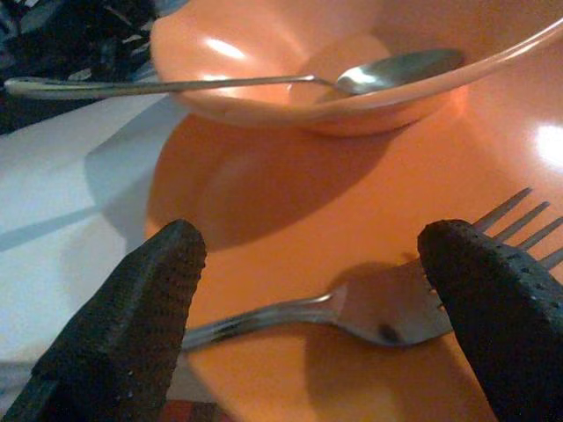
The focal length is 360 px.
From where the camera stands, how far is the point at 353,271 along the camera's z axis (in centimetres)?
11.8

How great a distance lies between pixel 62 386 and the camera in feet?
0.18

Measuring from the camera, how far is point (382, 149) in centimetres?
15.0

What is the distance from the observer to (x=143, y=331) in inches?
2.61

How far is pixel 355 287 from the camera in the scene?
11.0cm

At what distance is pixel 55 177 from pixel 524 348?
0.934 ft

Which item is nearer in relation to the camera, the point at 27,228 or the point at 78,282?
the point at 78,282

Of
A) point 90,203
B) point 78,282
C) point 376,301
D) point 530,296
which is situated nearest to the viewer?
point 530,296

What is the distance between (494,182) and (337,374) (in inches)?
3.31

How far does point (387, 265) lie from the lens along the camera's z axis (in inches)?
4.55

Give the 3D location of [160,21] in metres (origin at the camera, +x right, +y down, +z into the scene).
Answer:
(-0.062, -0.095, 0.178)

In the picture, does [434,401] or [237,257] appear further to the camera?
[237,257]

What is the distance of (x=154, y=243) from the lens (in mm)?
84

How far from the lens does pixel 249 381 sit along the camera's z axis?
9.5 centimetres

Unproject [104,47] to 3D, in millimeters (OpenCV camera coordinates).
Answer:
(-171, -157, 339)

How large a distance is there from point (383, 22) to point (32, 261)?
0.23 m

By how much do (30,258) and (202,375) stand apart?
0.16m

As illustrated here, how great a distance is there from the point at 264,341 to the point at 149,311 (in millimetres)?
44

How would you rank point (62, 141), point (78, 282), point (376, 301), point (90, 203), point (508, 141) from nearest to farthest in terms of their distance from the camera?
1. point (376, 301)
2. point (508, 141)
3. point (78, 282)
4. point (90, 203)
5. point (62, 141)

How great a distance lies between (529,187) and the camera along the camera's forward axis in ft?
0.38

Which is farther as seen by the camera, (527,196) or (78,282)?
(78,282)

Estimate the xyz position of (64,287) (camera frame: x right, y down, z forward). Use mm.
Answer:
(-107, 37, 174)

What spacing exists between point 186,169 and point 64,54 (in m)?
0.23
